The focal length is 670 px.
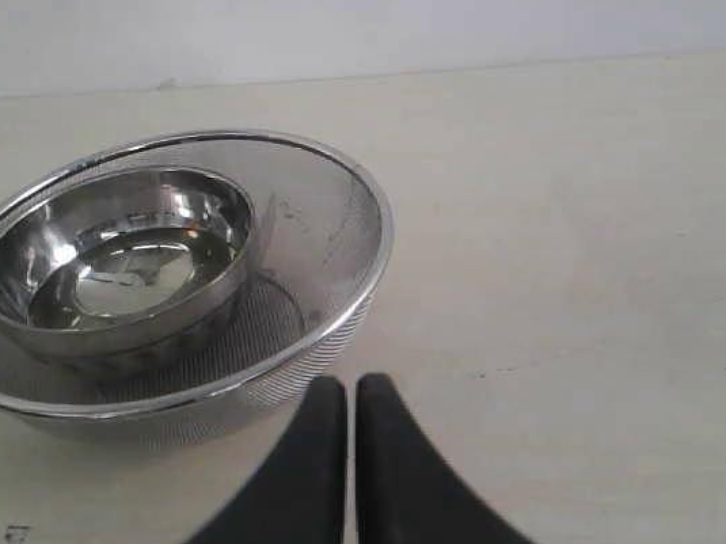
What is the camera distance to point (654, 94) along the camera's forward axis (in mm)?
564

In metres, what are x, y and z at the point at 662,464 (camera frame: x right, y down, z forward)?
(0.124, 0.080, 0.285)

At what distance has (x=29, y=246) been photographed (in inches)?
13.05

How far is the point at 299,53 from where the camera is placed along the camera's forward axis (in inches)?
25.06

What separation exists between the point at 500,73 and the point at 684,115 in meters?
0.170

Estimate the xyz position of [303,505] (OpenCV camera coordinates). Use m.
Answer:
(-0.007, 0.026, 0.077)

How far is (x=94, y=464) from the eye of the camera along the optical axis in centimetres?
30.7

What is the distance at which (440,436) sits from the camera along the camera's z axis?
30.3 cm

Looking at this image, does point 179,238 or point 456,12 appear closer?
point 179,238

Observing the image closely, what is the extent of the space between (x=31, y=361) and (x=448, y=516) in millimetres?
254

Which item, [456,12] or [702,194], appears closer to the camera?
[702,194]

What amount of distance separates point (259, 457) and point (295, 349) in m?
0.100

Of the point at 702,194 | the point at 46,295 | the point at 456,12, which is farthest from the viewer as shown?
the point at 456,12

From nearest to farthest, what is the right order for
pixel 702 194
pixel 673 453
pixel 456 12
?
pixel 673 453 < pixel 702 194 < pixel 456 12

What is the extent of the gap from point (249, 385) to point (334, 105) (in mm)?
422

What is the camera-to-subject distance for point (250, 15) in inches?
24.12

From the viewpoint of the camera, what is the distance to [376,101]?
0.601 metres

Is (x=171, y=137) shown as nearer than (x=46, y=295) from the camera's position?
No

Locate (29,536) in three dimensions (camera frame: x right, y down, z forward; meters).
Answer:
(-0.137, 0.109, 0.281)

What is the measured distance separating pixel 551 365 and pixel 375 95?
35.6 cm

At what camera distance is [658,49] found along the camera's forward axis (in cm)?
62.8

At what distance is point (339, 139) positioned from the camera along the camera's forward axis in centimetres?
54.5

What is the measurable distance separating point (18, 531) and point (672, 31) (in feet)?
2.078
